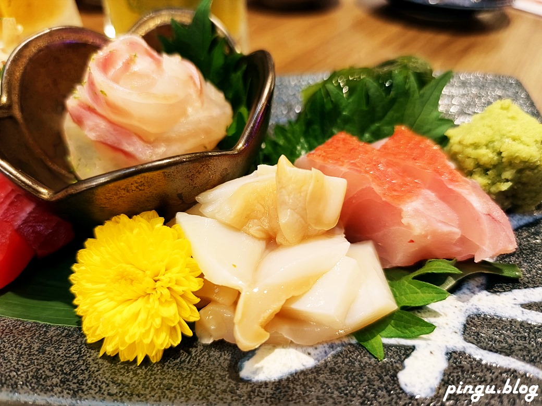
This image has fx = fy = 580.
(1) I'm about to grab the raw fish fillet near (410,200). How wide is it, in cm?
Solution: I'd put it at 3.4cm.
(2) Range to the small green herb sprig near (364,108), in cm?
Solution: 18.6cm or so.
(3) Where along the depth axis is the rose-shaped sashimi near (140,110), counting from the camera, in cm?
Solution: Roughly 15.3cm.
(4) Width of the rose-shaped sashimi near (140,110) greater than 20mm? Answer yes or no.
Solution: Yes.
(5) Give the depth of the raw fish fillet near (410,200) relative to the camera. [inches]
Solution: It's roughly 5.8in from the lens.
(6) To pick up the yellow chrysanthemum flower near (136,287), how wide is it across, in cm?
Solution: I'd estimate 3.4cm.
